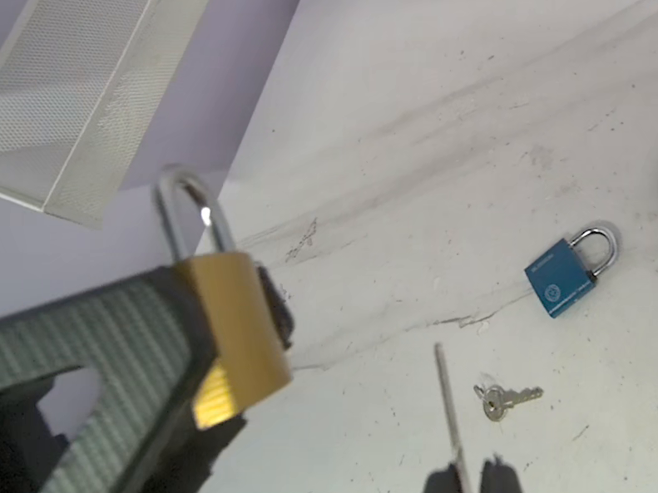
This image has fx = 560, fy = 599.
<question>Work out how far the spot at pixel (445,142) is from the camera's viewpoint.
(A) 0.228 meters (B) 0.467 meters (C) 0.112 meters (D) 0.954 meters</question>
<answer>(B) 0.467 meters</answer>
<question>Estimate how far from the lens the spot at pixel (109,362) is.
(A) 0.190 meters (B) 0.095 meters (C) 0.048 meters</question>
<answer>(B) 0.095 meters</answer>
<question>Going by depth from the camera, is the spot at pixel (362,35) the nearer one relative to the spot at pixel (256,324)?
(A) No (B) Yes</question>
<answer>(A) No</answer>
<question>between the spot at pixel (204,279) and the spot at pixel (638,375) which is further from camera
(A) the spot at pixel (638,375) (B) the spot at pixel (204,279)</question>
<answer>(A) the spot at pixel (638,375)</answer>
